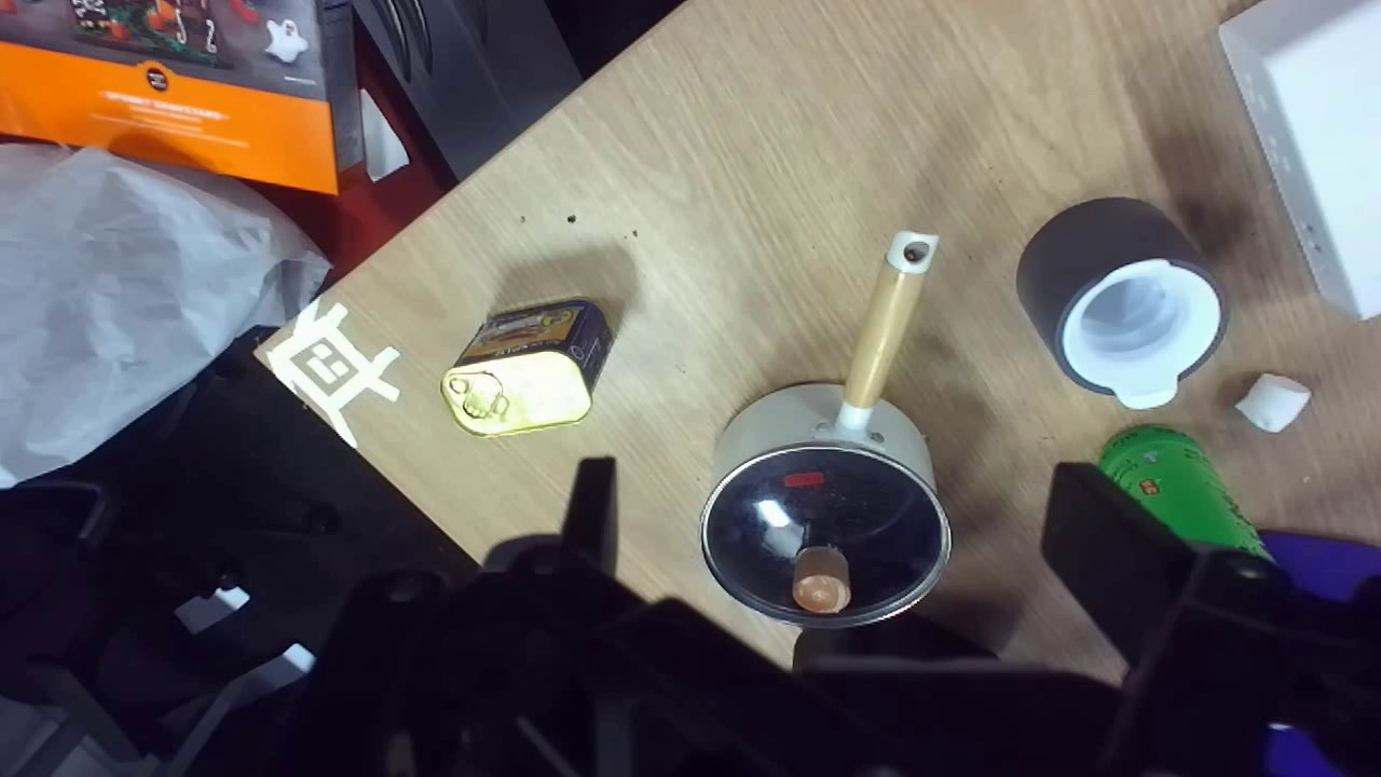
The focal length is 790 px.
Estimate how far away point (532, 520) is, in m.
0.701
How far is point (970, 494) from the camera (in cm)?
61.5
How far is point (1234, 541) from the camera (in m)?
0.449
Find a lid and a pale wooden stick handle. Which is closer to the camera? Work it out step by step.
Lid: at (822, 519), depth ~ 52.7 cm
Pale wooden stick handle: at (899, 284), depth ~ 42.9 cm
Compare the depths: 42.9 < 52.7
Closer to the camera: pale wooden stick handle
